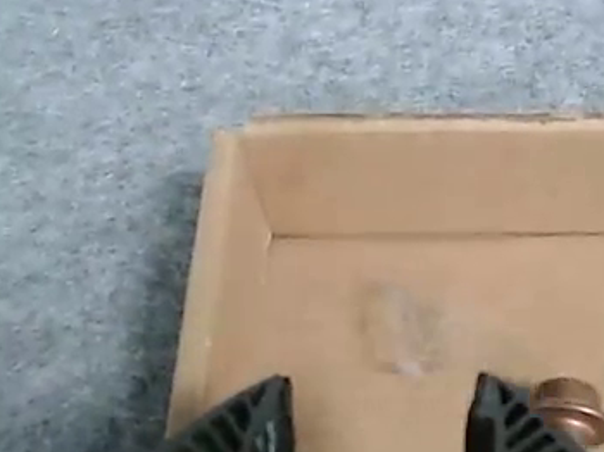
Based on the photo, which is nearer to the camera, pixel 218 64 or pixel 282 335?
pixel 282 335

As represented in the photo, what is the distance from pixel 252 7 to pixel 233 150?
0.399 feet

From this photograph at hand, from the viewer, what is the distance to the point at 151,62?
270mm

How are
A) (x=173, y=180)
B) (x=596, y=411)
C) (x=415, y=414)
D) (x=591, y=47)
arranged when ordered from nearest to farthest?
1. (x=596, y=411)
2. (x=415, y=414)
3. (x=173, y=180)
4. (x=591, y=47)

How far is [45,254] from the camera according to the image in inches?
8.56

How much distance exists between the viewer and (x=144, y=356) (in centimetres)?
19.5

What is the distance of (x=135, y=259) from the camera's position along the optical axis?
215mm

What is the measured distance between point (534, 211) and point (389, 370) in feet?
0.19

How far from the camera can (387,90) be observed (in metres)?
0.26

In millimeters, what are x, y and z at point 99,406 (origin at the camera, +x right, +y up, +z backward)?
(-48, -43, -186)

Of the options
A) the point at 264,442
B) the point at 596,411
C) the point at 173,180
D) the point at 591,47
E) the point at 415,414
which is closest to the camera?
the point at 264,442

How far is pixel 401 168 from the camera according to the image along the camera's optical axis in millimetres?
193

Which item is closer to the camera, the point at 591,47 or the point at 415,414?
the point at 415,414

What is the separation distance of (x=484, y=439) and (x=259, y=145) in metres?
0.10

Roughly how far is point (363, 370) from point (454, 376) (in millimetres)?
22

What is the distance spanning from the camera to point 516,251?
0.21 meters

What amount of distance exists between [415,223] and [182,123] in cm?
8.6

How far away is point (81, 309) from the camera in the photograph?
20.4 cm

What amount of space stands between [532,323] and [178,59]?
150mm

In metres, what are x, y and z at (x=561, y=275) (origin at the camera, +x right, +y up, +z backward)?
(0.069, -0.013, -0.201)

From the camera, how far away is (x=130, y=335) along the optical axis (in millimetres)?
199

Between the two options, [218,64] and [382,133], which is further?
[218,64]

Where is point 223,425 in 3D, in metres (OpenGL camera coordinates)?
(-0.011, -0.028, -0.108)
